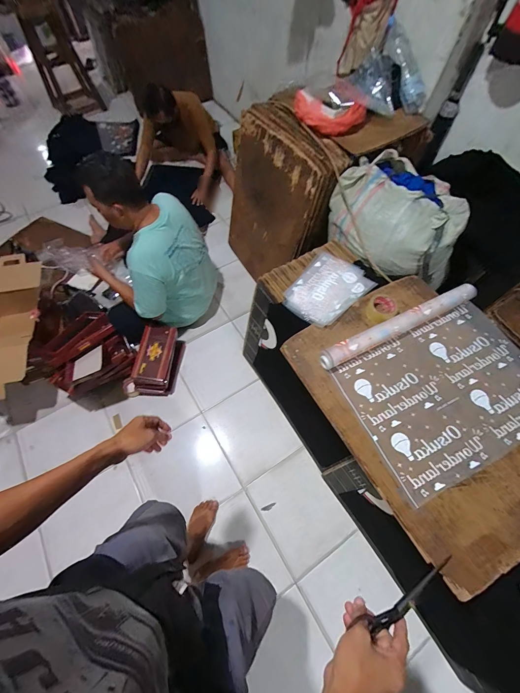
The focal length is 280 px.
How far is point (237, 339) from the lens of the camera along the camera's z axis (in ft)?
5.504

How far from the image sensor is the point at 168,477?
129.6cm

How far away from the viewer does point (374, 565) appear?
3.846 ft

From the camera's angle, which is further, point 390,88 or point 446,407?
point 390,88

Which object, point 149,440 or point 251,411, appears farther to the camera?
point 251,411

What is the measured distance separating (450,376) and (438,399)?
0.096 meters

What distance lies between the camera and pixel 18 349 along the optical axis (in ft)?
4.127

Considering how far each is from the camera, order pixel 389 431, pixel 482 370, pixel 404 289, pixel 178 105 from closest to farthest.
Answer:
pixel 389 431 → pixel 482 370 → pixel 404 289 → pixel 178 105

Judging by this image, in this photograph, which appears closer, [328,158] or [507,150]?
[328,158]

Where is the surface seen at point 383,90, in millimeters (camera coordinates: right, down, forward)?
(499, -1035, 1142)

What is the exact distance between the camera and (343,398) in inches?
33.14

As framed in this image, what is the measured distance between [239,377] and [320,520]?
2.525ft

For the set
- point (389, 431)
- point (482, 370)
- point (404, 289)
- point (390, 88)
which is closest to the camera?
point (389, 431)

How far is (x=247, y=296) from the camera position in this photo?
1766 mm

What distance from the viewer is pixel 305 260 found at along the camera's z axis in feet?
3.663

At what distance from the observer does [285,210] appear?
1367 millimetres

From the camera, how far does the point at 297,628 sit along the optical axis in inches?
45.29

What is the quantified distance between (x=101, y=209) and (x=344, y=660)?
1.468 m

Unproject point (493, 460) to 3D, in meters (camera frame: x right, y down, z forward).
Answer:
(0.632, 0.310, 0.766)

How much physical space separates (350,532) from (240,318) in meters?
1.201

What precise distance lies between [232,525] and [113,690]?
1.131 meters

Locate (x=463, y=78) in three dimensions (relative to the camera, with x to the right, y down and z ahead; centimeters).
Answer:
(85.5, -113.1, 118.9)

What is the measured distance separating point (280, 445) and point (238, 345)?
610mm
